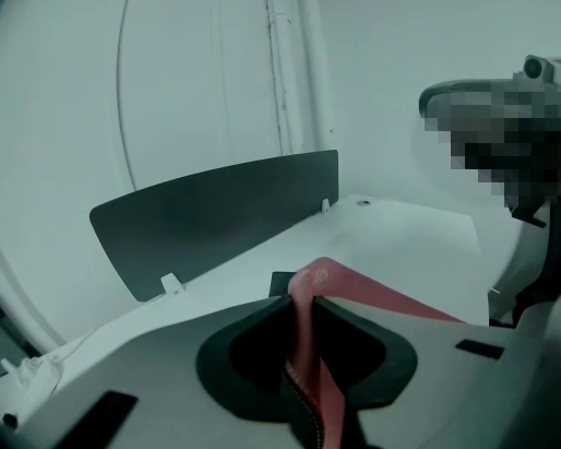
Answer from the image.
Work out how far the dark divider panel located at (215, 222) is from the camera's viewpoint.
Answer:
About 441 mm.
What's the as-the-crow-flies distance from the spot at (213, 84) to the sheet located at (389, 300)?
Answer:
About 803 mm.
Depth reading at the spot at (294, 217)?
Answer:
About 641 mm.
